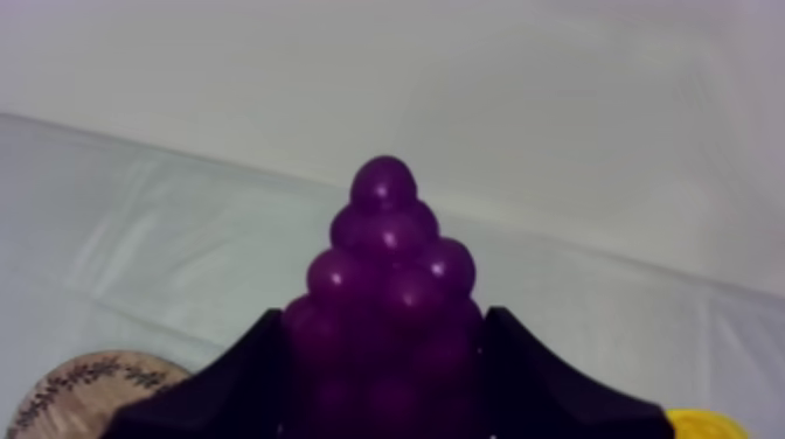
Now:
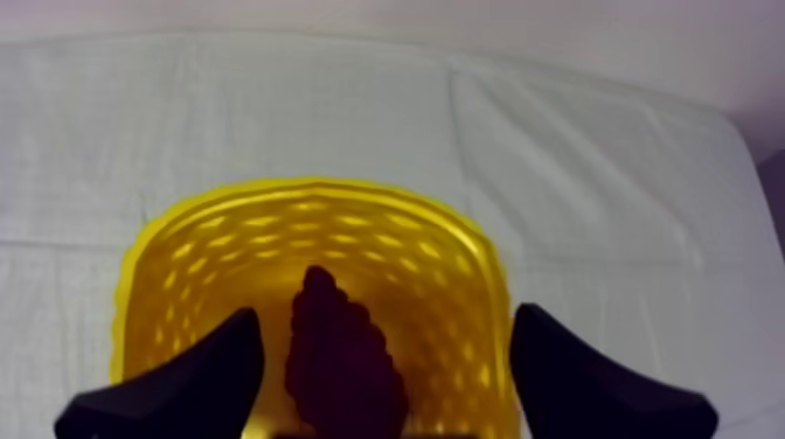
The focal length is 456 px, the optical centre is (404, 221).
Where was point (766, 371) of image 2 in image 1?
out of view
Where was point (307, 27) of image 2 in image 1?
[649, 251]
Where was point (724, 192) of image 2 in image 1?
out of view
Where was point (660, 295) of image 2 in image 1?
out of view
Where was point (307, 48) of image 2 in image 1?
[647, 268]
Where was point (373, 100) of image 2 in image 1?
[685, 319]
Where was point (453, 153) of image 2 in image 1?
[724, 363]
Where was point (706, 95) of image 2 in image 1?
out of view
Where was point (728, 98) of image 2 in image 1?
out of view
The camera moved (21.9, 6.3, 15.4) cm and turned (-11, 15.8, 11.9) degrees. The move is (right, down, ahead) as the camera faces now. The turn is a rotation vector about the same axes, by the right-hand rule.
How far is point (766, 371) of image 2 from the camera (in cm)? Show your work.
In image 1: out of view, so can't triangulate
Depth by eye: about 36.8 cm
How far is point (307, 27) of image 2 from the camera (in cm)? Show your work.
In image 1: (649, 251)
Lens distortion: too large to triangulate
Depth by eye: about 36.2 cm
